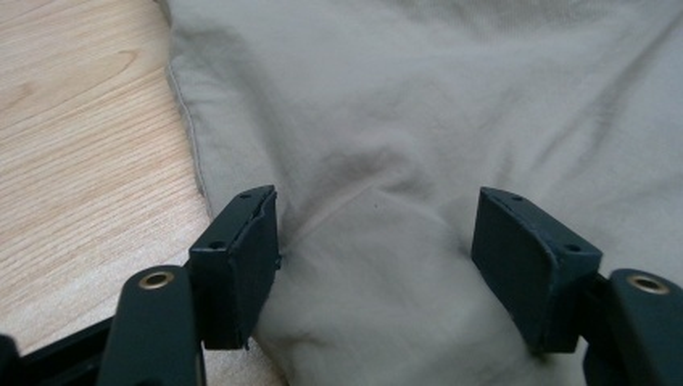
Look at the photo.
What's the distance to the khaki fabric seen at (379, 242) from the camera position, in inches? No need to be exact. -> 4 inches
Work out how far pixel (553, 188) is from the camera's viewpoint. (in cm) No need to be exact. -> 10 centimeters
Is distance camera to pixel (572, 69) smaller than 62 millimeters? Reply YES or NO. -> NO
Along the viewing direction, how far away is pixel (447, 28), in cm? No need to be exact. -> 15 centimeters
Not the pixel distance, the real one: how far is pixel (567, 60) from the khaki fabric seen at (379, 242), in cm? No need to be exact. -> 11 centimeters
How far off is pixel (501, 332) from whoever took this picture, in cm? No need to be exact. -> 8 centimeters
